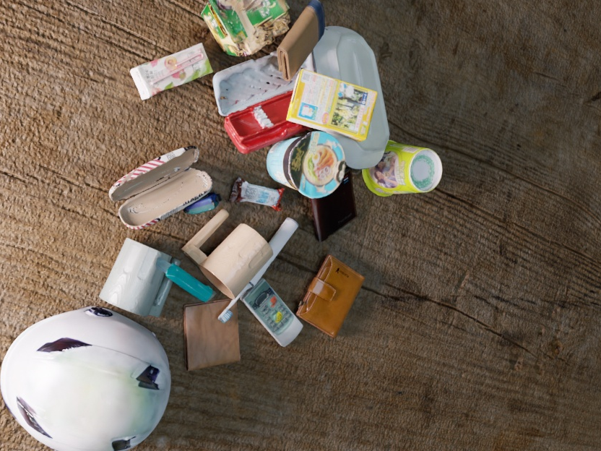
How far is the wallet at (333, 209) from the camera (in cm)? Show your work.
Opposite edges: (347, 169), (318, 240)
Actual span parallel to the image plane ≈ 14.2 cm
Span in the image = √((347 − 318)² + (240 − 169)²) = 77 px
Focal length ≈ 660 px
Distance = focal length × actual span ÷ span in the image = 660 × 14.2 ÷ 77 = 121.7 cm
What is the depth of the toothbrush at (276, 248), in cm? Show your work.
Opposite edges: (294, 219), (220, 322)
Actual span parallel to the image plane ≈ 22.4 cm
Span in the image = √((294 − 220)² + (322 − 219)²) = 127 px
Distance = focal length × actual span ÷ span in the image = 660 × 22.4 ÷ 127 = 116.4 cm
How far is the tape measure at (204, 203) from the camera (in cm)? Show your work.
Opposite edges: (188, 214), (219, 195)
Actual span parallel to the image plane ≈ 6.1 cm
Span in the image = √((219 − 188)² + (214 − 195)²) = 36 px
Distance = focal length × actual span ÷ span in the image = 660 × 6.1 ÷ 36 = 111.8 cm
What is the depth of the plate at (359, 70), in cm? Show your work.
Opposite edges: (331, 26), (374, 166)
Actual span parallel to the image plane ≈ 26.3 cm
Span in the image = √((374 − 331)² + (166 − 26)²) = 146 px
Distance = focal length × actual span ÷ span in the image = 660 × 26.3 ÷ 146 = 118.9 cm
